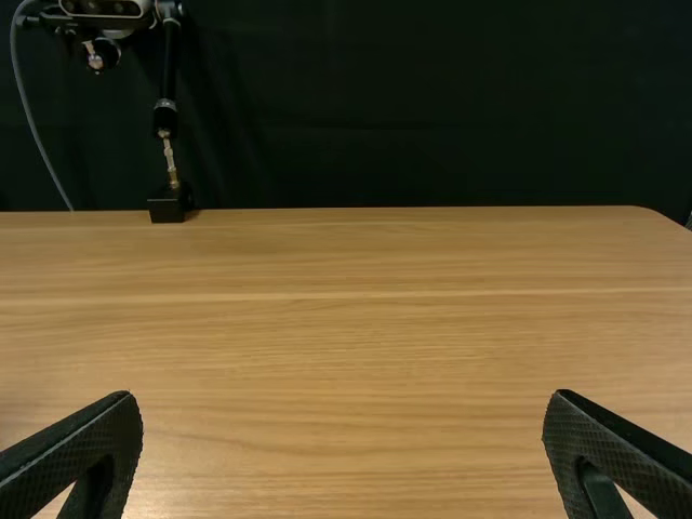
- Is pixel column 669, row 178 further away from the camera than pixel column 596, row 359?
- Yes
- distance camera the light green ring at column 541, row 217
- I don't see a light green ring.
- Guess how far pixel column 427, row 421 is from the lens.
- 28.8 cm
